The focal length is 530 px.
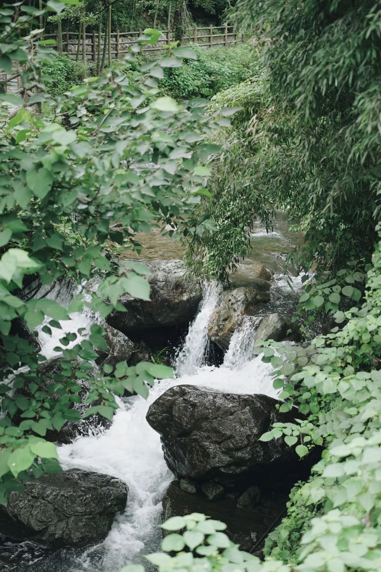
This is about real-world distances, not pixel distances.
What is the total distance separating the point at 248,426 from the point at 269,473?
68 centimetres

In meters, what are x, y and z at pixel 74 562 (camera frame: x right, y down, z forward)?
(-1.24, 2.95, 5.63)

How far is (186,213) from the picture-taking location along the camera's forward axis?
3445 mm

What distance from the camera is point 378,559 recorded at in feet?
6.23

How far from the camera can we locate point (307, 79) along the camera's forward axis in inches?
172

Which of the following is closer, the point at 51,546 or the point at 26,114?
the point at 26,114

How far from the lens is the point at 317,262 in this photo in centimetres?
627

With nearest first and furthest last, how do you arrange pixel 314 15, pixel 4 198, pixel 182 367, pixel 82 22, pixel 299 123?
pixel 4 198 → pixel 314 15 → pixel 299 123 → pixel 182 367 → pixel 82 22

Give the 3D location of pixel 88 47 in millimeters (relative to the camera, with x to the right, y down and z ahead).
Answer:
(-4651, -10878, 24306)

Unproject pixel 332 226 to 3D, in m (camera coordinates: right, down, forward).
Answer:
(1.53, -0.64, 5.71)

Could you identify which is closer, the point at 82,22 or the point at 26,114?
the point at 26,114

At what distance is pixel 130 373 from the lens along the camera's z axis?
8.53ft

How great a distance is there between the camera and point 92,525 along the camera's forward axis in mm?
5928

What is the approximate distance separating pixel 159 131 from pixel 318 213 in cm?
337

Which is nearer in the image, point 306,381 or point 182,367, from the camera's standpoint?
point 306,381

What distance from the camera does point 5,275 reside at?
5.91ft

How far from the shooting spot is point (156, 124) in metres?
2.60

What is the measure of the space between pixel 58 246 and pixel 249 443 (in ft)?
13.6

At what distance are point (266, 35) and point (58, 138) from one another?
3.35 metres

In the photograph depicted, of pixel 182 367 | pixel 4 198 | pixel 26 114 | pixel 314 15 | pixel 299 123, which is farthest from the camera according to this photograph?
pixel 182 367

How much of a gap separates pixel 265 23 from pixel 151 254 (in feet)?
19.7

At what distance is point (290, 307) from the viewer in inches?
347

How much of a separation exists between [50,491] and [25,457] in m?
4.27
